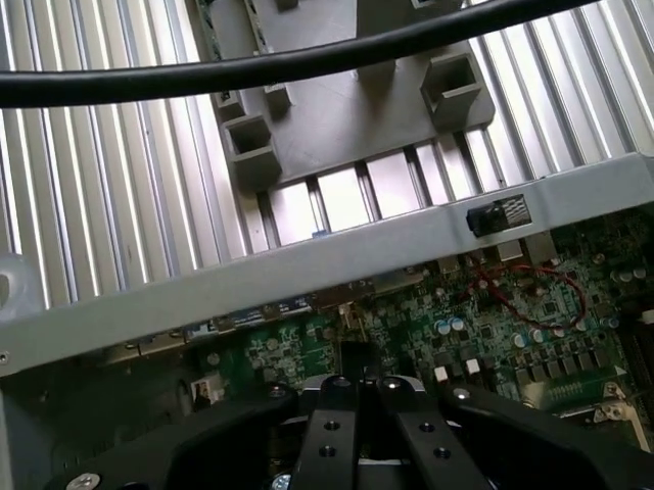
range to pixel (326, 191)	31 centimetres.
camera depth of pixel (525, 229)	13 centimetres.
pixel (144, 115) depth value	33 centimetres.
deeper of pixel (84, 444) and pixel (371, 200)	Pixel (371, 200).
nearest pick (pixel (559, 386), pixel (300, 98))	Pixel (559, 386).
